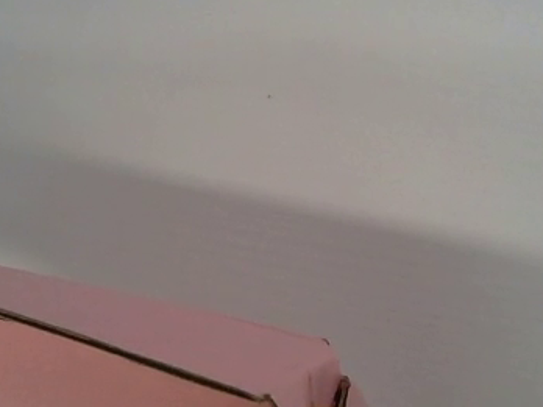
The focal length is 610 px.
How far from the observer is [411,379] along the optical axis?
0.640ft

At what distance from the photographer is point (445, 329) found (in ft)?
0.654

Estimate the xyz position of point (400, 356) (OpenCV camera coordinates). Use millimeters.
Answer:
(43, 51, 199)

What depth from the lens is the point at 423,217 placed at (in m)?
0.220

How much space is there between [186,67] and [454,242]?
0.149 metres

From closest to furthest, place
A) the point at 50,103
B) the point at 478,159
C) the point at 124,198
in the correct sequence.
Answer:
1. the point at 478,159
2. the point at 124,198
3. the point at 50,103

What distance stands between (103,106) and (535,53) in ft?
0.626

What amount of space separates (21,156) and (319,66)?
14.3 cm

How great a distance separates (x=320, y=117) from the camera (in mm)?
253

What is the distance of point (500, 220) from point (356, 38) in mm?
106

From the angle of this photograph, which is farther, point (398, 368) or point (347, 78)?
point (347, 78)

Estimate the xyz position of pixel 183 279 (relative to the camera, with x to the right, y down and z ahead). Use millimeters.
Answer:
(-33, 29, 233)

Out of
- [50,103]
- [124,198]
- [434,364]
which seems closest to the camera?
[434,364]

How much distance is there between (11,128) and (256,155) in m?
0.127

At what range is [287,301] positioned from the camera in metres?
0.219

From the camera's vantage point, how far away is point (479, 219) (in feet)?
0.704

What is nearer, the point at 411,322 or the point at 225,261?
the point at 411,322

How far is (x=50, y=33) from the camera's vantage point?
0.322m

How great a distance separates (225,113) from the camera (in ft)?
0.877

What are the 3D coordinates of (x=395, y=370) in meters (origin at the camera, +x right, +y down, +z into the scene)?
(0.041, 0.055, 0.198)

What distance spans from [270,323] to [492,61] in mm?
138

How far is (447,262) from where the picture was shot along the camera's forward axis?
0.689 ft

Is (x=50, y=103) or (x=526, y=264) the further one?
(x=50, y=103)
